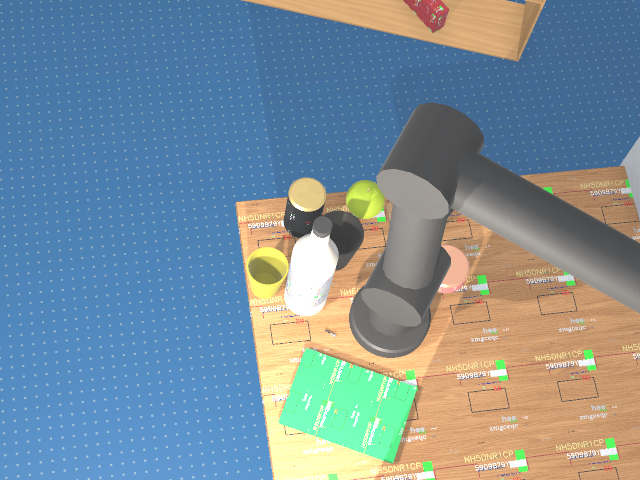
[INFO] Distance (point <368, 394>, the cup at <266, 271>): 0.3 m.
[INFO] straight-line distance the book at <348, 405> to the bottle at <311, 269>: 0.3 m.
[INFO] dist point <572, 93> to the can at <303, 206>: 1.4 m.
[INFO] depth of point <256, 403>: 2.9 m.
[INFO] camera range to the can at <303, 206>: 2.2 m.
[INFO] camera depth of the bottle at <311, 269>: 2.0 m.
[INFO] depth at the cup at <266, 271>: 2.2 m.
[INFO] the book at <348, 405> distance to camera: 2.2 m.
